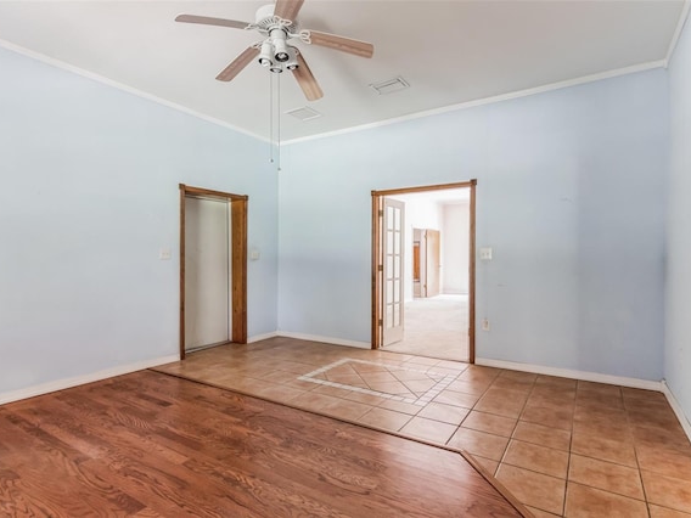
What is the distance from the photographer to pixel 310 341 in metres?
5.52

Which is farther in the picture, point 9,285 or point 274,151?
point 274,151

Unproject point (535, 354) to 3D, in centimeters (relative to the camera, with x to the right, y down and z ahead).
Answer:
(201, 100, 391)

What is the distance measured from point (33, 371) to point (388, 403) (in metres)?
3.09

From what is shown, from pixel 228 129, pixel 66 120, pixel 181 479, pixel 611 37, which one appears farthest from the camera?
pixel 228 129

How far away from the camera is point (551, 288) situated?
3825mm

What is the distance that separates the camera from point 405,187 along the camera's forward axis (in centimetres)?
478

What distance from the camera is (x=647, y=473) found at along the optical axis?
6.79ft

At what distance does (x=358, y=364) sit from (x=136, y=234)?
2824 millimetres

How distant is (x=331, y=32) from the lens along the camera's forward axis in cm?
298

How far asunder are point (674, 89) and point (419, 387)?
3.37 m

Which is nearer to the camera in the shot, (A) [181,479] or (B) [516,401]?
(A) [181,479]

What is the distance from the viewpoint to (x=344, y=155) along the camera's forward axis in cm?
529

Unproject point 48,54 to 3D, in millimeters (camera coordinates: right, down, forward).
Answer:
(-2615, -1805, 3344)

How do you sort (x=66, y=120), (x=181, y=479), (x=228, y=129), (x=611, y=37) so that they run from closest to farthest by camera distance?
(x=181, y=479), (x=611, y=37), (x=66, y=120), (x=228, y=129)

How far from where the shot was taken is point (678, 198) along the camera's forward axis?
9.52 feet

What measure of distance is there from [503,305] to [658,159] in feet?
6.37

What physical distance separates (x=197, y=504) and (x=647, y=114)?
4.59m

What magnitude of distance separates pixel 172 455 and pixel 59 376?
1943 mm

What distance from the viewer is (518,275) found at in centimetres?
400

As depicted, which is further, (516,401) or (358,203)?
(358,203)

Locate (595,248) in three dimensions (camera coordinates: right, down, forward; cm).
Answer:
(244, -10, 361)

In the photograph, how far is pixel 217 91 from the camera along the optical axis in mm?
4059
